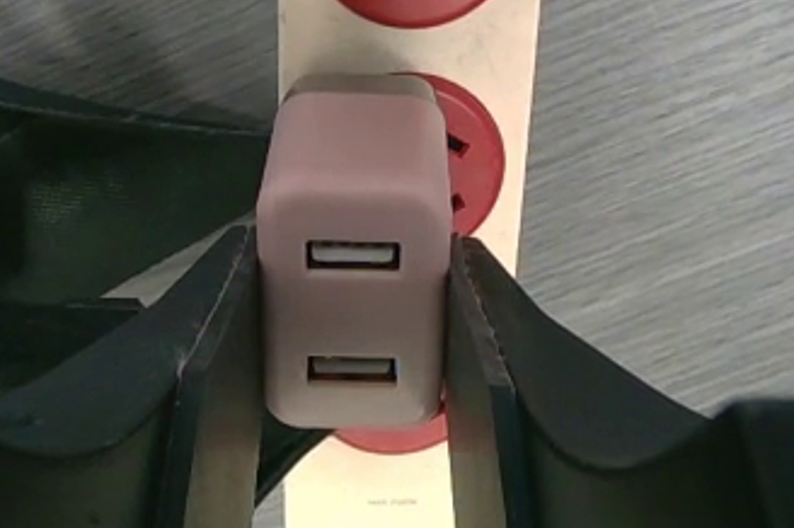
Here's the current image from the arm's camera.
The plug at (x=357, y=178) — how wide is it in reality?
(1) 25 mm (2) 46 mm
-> 1
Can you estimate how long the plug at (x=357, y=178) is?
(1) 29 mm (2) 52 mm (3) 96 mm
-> 2
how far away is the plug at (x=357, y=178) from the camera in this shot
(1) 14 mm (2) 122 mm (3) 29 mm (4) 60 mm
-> 2
